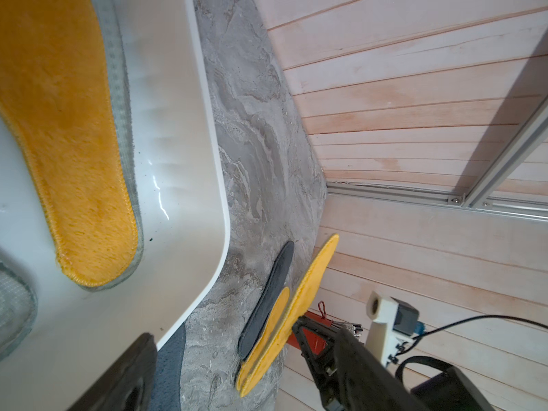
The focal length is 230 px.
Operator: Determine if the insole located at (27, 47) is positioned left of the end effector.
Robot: yes
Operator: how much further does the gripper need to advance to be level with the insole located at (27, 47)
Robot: The insole located at (27, 47) is 0.081 m ahead.
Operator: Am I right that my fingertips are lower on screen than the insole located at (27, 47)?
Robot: Yes.
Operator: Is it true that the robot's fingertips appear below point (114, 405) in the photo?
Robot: No.
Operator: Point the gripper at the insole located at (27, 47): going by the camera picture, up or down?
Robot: It's up.
